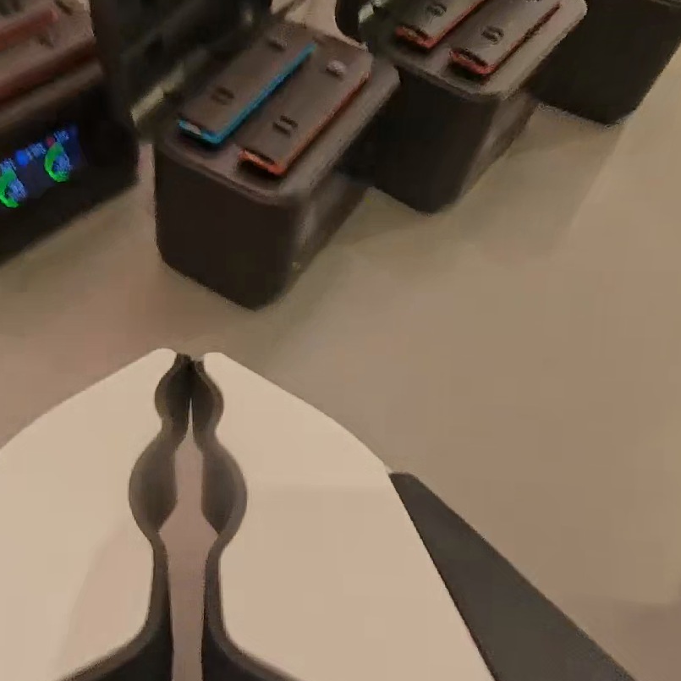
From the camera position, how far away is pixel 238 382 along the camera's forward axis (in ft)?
0.372

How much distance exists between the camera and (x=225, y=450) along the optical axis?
0.096m

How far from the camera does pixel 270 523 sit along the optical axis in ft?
0.276

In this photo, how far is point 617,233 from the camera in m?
0.278

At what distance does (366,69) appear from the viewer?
0.703ft

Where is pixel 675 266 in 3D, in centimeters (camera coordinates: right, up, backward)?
(11.0, 2.3, -27.4)

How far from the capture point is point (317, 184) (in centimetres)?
19.5

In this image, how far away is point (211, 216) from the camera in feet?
0.646

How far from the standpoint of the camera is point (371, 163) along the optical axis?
0.821 feet

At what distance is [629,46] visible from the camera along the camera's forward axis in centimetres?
28.8
